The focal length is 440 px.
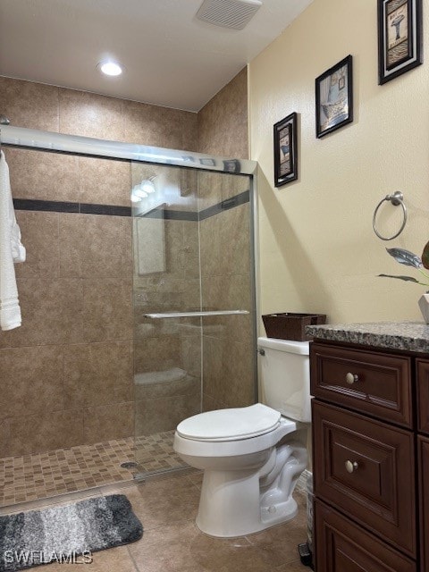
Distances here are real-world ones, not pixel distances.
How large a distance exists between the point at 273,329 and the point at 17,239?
4.15 ft

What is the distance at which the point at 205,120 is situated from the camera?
3.37m

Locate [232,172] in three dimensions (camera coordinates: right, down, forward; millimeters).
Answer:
(112, -694, 2652)

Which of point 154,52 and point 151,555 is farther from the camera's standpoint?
point 154,52

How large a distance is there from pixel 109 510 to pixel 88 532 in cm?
18

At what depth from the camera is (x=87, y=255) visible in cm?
305

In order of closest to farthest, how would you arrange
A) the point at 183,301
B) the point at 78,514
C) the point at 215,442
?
the point at 215,442
the point at 78,514
the point at 183,301

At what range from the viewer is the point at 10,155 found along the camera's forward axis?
9.33ft

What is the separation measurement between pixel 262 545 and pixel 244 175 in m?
2.00

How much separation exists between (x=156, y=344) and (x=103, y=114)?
1755mm

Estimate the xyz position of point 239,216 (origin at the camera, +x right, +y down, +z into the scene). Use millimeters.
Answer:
(154, -433, 2723)

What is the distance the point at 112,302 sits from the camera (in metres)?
3.13

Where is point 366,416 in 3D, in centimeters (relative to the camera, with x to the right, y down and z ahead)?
(38, 32, 107)

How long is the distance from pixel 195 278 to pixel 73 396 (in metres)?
1.26

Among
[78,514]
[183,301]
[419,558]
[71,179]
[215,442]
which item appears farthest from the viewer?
[71,179]

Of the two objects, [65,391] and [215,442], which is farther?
[65,391]

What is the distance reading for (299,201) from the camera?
2316mm

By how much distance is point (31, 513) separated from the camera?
2053 mm

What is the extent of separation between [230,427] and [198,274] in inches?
40.3

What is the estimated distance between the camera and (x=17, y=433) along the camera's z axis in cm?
284

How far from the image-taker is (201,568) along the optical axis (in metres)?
1.64

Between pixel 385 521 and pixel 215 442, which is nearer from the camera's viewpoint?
pixel 385 521

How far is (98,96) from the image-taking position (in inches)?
123
